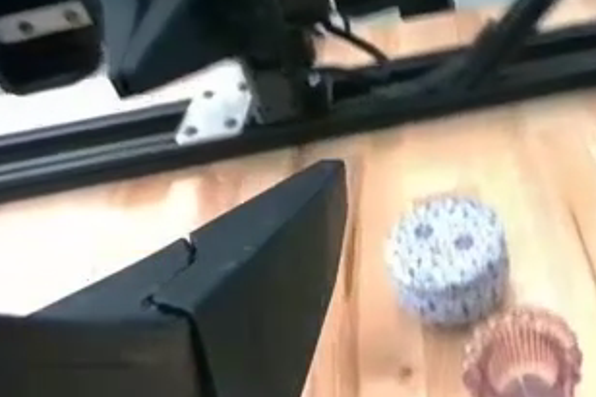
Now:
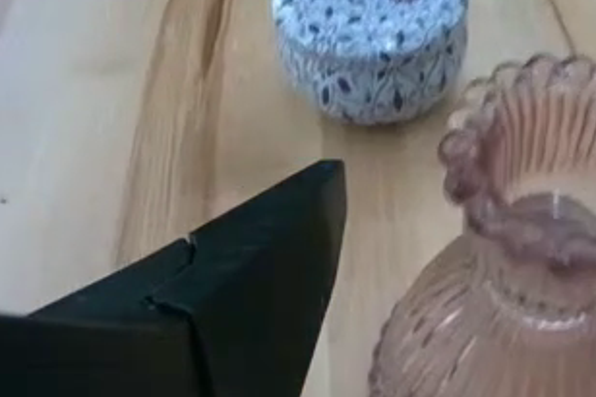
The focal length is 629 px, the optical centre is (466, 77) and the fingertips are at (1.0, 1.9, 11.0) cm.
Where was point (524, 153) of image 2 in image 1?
[506, 357]
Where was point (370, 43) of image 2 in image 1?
[445, 280]
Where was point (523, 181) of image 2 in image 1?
[507, 372]
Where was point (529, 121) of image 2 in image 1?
[509, 346]
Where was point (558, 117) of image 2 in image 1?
[523, 343]
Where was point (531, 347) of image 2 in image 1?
out of view
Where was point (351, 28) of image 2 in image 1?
[433, 270]
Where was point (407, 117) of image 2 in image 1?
[473, 319]
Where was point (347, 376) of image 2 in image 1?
out of view
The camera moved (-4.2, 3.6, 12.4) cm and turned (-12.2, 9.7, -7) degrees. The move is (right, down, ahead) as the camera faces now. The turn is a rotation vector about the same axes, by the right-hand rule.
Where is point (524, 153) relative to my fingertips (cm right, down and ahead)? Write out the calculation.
Match in image 1: (506, 357)
Lens distortion: small
Without the rotation = (506, 357) rotated by (12.2, -9.7, 7) degrees = (375, 206)
Shift in x = 375 - 524 = -149 px
Pixels from centre = 375 - 466 = -91 px
Depth = (focal length · move right - pixels from centre · move ahead) / shift = (629 · (-4.2) - (-91) · 12.4) / (-149) = (-2641.8 - (-1128.4)) / (-149) = -1513.4 / (-149) = 10.2 cm
Right of the camera = (x - centre x) · depth / focal length = (524 - 466) · 10.2 / 629 = 0.9 cm
Down from the camera = (y - centre y) · depth / focal length = (153 - 77) · 10.2 / 629 = 1.2 cm
Offset = (right, down, depth) - fingertips = (0.9, 1.2, 10.2) - (1.0, 1.9, 11.0) = (-0.1, -0.7, -0.8) cm
Between the fingers? yes
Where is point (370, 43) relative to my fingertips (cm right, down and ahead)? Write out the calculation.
Match in image 1: (445, 280)
Lens distortion: small
Without the rotation = (445, 280) rotated by (12.2, -9.7, 7) degrees = (324, 132)
Shift in y = 132 - 43 = 89 px
Pixels from centre = 132 - 77 = 55 px
Depth = (focal length · move down - pixels from centre · move ahead) / shift = (629 · 3.6 - 55 · 12.4) / 89 = (2264.4 - 682) / 89 = 1582.4 / 89 = 17.8 cm
Right of the camera = (x - centre x) · depth / focal length = (370 - 466) · 17.8 / 629 = -2.7 cm
Down from the camera = (y - centre y) · depth / focal length = (43 - 77) · 17.8 / 629 = -1.0 cm
Offset = (right, down, depth) - fingertips = (-2.7, -1.0, 17.8) - (1.0, 1.9, 11.0) = (-3.7, -2.9, 6.8) cm
Between the fingers? no
